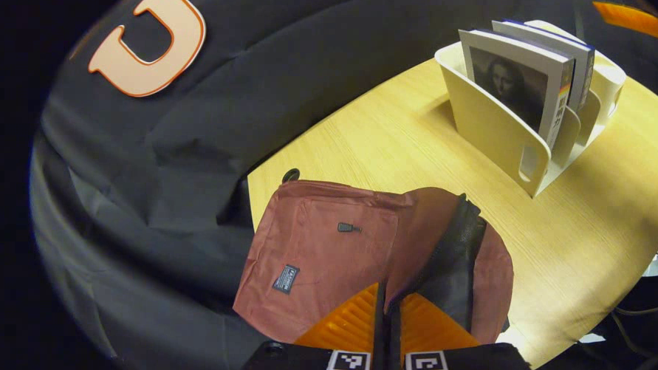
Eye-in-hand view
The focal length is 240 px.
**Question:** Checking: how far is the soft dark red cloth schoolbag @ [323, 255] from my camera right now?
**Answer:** 34.0 cm.

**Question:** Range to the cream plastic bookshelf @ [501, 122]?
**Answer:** 25.9 cm.

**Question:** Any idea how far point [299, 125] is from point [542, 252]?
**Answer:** 64.0 cm.

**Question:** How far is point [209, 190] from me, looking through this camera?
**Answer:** 65.5 cm.

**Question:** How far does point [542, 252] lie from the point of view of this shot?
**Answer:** 23.6 cm.

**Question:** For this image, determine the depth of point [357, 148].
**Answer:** 54.3 cm.

